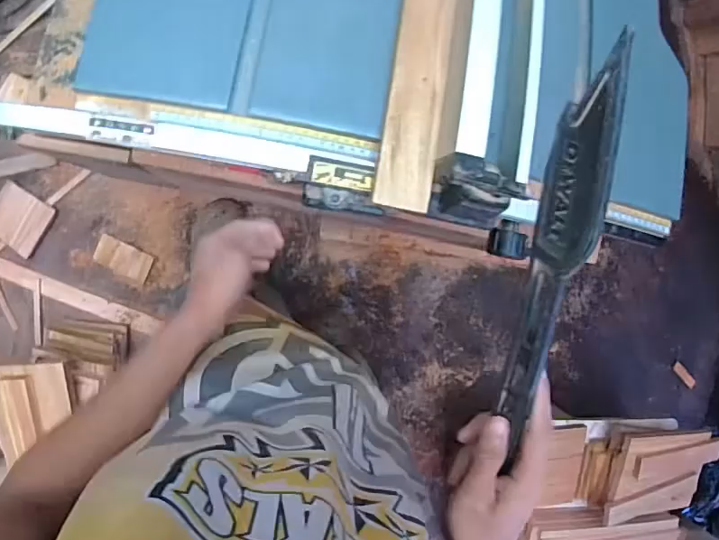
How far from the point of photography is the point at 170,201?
4.286 feet

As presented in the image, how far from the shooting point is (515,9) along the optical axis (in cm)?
52.1

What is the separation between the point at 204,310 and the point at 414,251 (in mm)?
987

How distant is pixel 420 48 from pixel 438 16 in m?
0.041

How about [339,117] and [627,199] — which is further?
[627,199]

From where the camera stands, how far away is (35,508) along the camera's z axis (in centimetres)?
32.3

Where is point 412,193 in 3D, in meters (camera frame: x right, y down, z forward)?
(0.049, -0.069, 0.503)

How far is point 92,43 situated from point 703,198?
1729 mm

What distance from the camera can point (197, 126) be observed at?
1.636 ft

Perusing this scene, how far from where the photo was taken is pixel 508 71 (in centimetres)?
52.9

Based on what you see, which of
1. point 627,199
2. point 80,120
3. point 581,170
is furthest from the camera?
point 627,199

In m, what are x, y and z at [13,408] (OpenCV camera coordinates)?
(-0.629, 0.262, 0.861)

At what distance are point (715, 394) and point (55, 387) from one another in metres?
2.034

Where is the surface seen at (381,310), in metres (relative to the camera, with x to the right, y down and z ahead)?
(0.055, 0.103, 1.419)

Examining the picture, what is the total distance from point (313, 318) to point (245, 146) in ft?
2.969

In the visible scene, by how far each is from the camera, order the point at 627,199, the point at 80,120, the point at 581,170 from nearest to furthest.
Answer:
1. the point at 581,170
2. the point at 80,120
3. the point at 627,199

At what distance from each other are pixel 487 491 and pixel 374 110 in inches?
13.83

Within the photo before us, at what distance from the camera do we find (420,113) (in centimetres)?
50.1

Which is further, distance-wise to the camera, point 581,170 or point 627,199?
point 627,199

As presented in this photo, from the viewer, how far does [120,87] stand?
0.476 metres

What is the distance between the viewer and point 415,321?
4.708 feet

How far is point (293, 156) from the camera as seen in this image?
0.518 m

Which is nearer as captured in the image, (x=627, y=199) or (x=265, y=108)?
(x=265, y=108)
